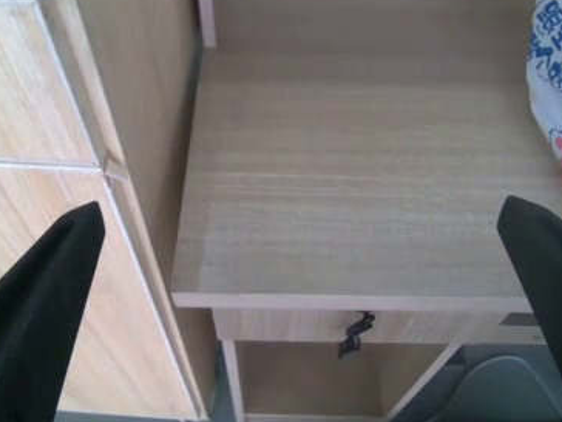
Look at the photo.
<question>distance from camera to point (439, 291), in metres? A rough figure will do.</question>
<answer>Roughly 0.43 metres</answer>
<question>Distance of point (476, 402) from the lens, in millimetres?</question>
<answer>Roughly 1060 millimetres</answer>
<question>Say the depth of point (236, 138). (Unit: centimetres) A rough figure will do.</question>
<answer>Roughly 52 centimetres</answer>
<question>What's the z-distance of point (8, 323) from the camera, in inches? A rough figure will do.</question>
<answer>Roughly 4 inches</answer>
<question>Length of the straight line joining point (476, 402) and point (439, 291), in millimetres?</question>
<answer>Roughly 762 millimetres</answer>
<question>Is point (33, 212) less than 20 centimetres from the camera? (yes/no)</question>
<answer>No</answer>
